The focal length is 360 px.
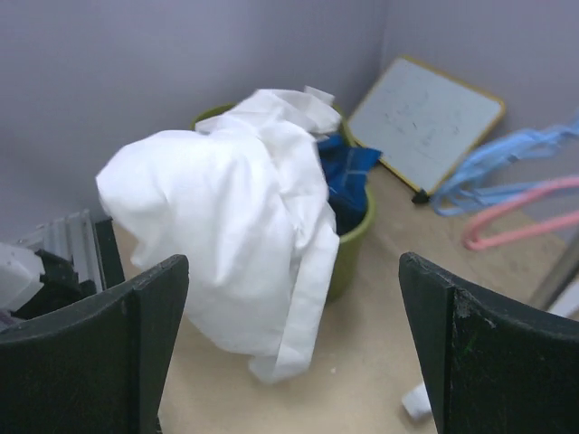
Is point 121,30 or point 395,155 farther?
point 395,155

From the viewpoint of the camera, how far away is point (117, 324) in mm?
90

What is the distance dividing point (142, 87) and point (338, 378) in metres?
0.593

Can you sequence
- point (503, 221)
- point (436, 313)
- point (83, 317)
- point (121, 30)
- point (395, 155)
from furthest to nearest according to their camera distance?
1. point (395, 155)
2. point (503, 221)
3. point (121, 30)
4. point (436, 313)
5. point (83, 317)

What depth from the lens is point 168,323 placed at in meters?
0.125

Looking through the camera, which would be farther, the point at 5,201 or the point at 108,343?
the point at 5,201

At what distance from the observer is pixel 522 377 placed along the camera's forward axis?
69 mm

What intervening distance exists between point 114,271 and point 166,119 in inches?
12.12

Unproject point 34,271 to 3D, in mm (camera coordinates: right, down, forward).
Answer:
(-314, 60, 422)

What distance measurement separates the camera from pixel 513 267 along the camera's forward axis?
58.5 cm

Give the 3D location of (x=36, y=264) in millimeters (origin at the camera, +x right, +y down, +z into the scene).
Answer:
(-320, 53, 434)

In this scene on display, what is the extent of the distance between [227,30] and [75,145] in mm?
353

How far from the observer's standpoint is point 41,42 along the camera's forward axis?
53.6cm

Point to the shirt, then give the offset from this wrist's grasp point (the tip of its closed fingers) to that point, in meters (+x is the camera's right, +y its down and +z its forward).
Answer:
(236, 217), offset (-0.062, -0.021, 0.232)

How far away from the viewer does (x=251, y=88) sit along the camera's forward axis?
0.748 metres

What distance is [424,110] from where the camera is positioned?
722 millimetres

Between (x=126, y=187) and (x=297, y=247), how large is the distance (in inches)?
7.57

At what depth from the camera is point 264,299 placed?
422mm
